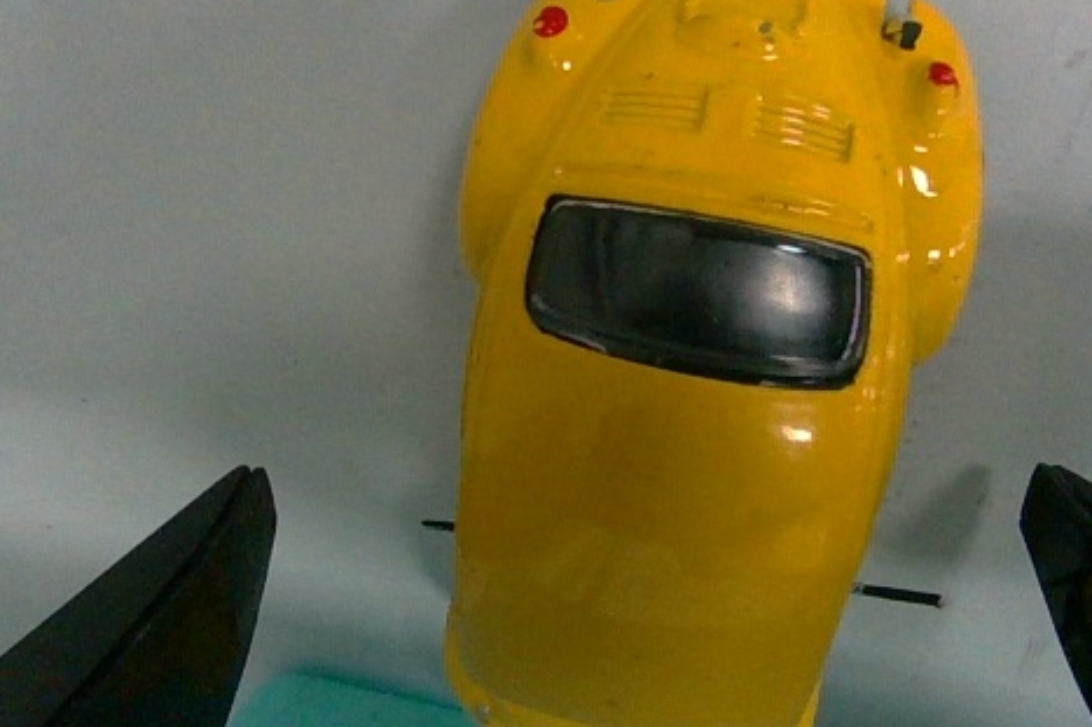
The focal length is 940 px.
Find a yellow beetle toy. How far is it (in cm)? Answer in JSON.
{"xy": [700, 403], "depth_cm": 7.5}
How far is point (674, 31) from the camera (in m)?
0.077
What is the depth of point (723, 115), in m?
0.074
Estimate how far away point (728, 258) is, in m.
0.073
